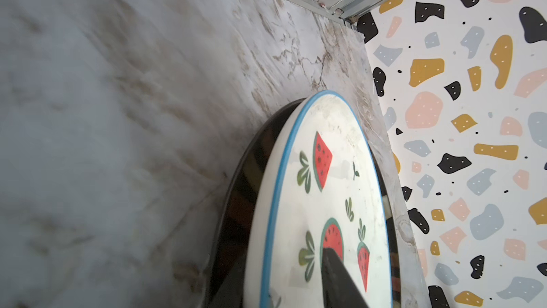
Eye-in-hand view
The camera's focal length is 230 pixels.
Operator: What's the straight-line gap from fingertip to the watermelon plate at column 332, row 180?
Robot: The fingertips are 0.071 m from the watermelon plate at column 332, row 180.
